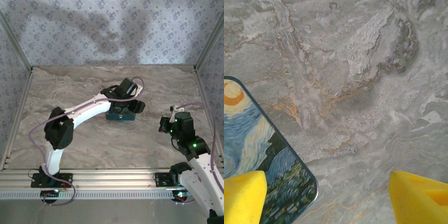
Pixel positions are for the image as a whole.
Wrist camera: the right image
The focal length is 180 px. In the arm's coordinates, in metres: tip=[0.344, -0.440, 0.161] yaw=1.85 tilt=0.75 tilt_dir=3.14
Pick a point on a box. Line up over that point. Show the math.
Box: pixel (225, 135)
Spot straight below the gripper: (308, 174)
Gap right in the picture: about -0.066 m
Gap up in the picture: about 0.029 m
Picture right, in the arm's axes = (cos(yaw), sin(yaw)) = (cos(1.85), sin(1.85)) = (-0.276, 0.961)
Picture up, in the arm's axes = (-sin(yaw), cos(yaw)) = (-0.961, -0.276)
Move = gap right * picture right + gap up * picture up = -0.066 * (-0.276, 0.961) + 0.029 * (-0.961, -0.276) = (-0.010, -0.071) m
Goal = tip + move = (0.344, -0.440) + (-0.010, -0.071) = (0.334, -0.511) m
Length of the move = sqrt((-0.010)^2 + (-0.071)^2) = 0.072 m
Already lined up (within 0.02 m)? 0.072 >= 0.02, so no
